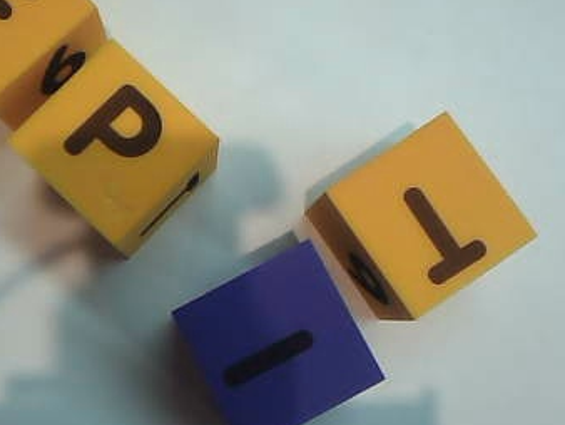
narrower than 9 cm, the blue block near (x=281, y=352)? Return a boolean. true
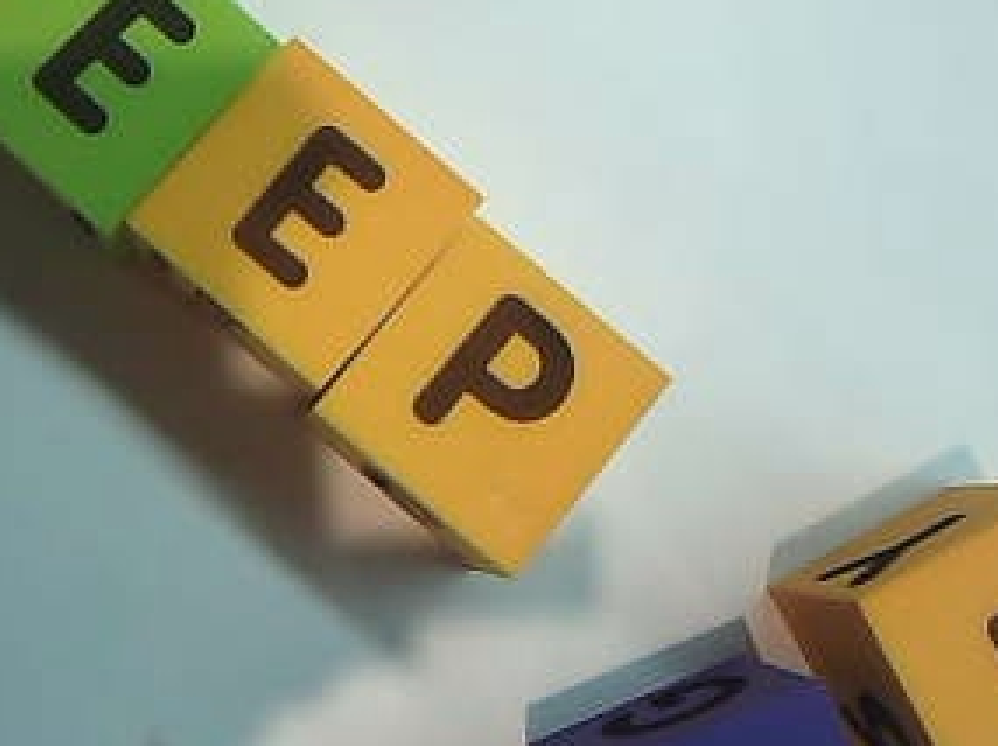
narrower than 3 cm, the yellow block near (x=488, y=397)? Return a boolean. false
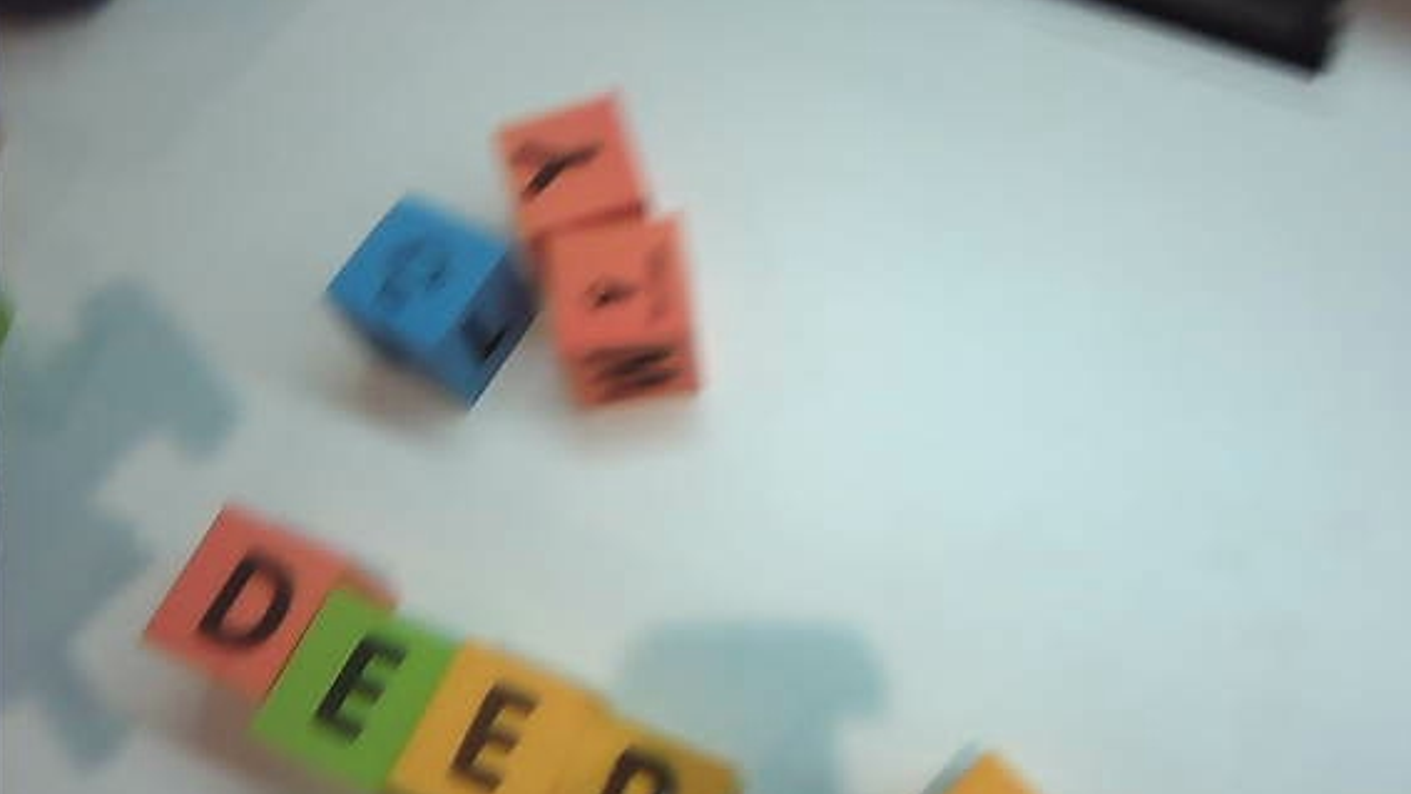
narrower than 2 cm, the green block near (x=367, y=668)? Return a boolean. false
